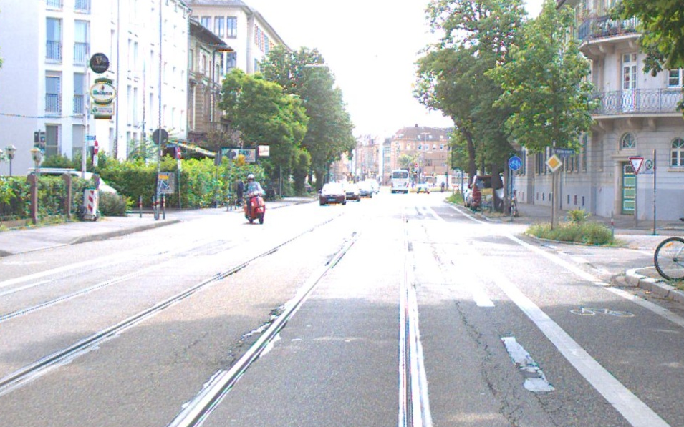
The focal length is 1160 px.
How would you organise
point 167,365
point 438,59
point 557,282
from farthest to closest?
point 438,59, point 557,282, point 167,365

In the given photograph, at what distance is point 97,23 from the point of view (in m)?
63.9

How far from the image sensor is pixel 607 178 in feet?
172

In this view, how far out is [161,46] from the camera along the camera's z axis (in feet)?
263

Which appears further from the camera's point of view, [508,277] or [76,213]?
[76,213]

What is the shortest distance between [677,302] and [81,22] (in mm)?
52547

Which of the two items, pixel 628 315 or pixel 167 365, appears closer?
pixel 167 365

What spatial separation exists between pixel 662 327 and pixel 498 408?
5.33 metres

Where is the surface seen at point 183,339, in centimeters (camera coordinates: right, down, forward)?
(-153, 116, 1138)

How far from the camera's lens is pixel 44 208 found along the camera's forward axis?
36415 mm

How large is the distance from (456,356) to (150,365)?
8.81 feet

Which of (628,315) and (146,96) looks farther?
(146,96)

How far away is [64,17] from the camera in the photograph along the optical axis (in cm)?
6299

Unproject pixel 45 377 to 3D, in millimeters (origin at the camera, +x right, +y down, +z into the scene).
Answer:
(-2285, 1209, 9191)

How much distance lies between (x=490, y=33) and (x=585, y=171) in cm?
825

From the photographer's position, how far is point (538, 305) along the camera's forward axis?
14788mm

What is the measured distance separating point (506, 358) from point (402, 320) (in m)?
2.77

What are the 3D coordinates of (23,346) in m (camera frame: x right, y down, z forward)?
(-2.93, 1.16, 10.95)

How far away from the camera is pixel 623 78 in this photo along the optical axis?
5154 cm

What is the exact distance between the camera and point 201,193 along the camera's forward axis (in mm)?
61391

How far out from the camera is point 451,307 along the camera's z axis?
47.7 feet

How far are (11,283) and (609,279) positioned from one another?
388 inches

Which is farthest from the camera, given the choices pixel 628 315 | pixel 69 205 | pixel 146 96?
pixel 146 96
